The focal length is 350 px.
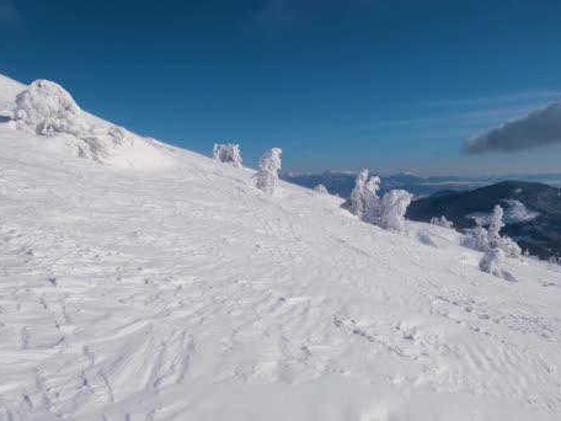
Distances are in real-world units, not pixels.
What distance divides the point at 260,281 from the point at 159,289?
3656mm

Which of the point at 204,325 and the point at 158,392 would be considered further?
the point at 204,325

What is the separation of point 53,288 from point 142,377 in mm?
3690

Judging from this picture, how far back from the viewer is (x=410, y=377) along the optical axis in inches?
313

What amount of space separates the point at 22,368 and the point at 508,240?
6548 centimetres

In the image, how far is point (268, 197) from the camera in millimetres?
34014

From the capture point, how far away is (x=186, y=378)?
607 cm

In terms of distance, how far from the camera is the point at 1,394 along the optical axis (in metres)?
4.69

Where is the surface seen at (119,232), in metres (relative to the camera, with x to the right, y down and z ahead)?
(-6.01, 0.81, 13.06)

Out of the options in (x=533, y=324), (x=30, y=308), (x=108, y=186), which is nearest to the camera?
(x=30, y=308)

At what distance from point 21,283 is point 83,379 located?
12.0 feet

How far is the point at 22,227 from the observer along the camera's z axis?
10.7 m

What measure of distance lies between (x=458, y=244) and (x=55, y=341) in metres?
59.1

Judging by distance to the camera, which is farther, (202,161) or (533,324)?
(202,161)

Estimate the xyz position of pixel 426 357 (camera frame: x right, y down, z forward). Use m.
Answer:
(3.76, 3.81, 9.23)

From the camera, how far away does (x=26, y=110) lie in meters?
25.7

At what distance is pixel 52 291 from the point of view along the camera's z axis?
7.83m

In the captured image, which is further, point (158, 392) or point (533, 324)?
point (533, 324)

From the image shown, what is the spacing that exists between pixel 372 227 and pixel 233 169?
2212cm

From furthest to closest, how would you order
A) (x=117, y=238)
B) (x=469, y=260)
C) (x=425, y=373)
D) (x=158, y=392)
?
1. (x=469, y=260)
2. (x=117, y=238)
3. (x=425, y=373)
4. (x=158, y=392)

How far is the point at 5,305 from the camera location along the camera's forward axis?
6.76 m

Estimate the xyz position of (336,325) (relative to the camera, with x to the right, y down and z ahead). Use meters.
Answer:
(1.54, 3.18, 9.78)

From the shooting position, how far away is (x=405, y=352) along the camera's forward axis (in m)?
9.11
